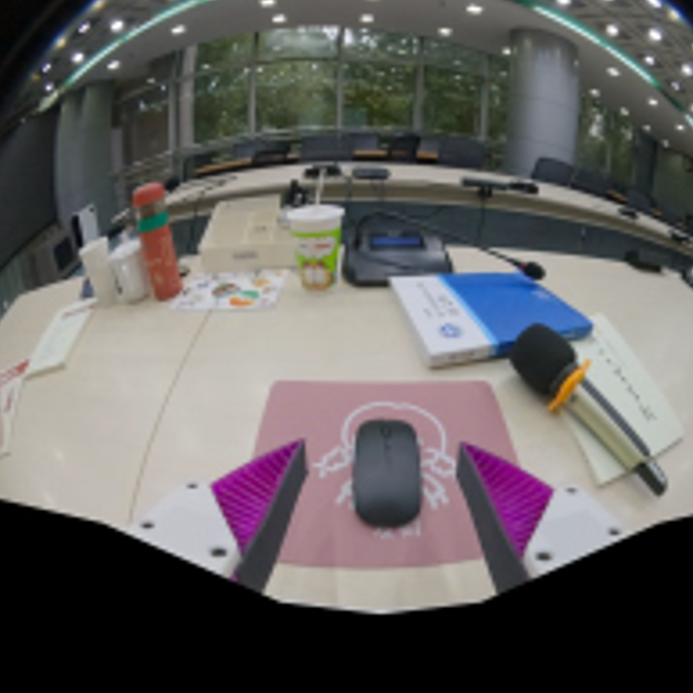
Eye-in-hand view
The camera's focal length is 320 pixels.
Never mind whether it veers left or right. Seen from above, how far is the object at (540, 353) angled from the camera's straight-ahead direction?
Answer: 37°
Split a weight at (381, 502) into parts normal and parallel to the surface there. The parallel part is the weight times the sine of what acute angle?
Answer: 28°
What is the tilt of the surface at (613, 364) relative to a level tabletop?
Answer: 3°
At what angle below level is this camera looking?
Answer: 39°
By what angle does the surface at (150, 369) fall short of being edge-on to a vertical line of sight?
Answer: 90°
